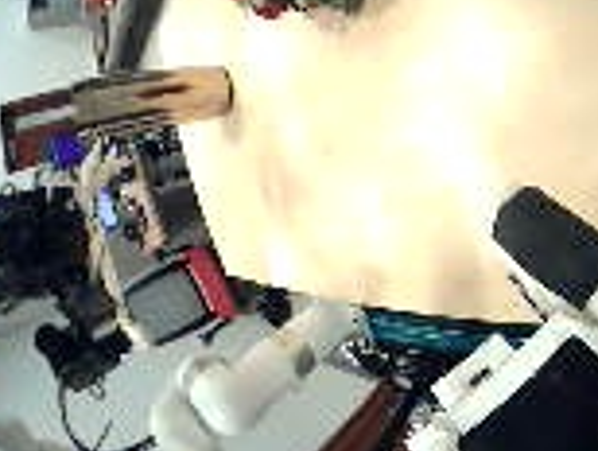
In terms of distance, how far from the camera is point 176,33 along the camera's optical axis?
2.314ft

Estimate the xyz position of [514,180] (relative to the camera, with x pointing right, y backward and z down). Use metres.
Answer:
(0.214, -0.245, -0.040)

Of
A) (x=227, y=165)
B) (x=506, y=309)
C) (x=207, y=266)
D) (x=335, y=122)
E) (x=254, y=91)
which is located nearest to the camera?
(x=506, y=309)

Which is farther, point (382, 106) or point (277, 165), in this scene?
point (277, 165)

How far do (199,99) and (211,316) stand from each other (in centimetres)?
175.8

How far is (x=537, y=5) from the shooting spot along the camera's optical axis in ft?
0.521

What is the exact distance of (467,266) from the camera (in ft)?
1.067

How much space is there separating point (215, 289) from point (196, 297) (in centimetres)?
24.9

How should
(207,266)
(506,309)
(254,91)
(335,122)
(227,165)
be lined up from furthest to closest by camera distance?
(207,266) > (227,165) > (254,91) > (335,122) > (506,309)

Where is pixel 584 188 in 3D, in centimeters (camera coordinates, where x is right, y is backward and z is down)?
(26.1, -19.3, -2.5)

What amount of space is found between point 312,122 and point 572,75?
1.134 feet

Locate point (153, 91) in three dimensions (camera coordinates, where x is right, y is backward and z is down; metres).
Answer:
(-0.262, -0.470, -0.219)

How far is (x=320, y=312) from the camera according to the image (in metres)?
0.589

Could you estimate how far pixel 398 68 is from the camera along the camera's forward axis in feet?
0.965

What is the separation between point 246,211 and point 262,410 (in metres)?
0.409

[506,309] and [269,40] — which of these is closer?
[506,309]

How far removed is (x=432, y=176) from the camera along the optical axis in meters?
0.317

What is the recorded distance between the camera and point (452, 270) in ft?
1.128

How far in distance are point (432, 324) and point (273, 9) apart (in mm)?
536

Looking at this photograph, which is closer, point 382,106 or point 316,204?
point 382,106

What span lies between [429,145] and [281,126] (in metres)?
0.270

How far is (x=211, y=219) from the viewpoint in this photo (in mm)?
885

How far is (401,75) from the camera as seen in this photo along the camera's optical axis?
11.61 inches
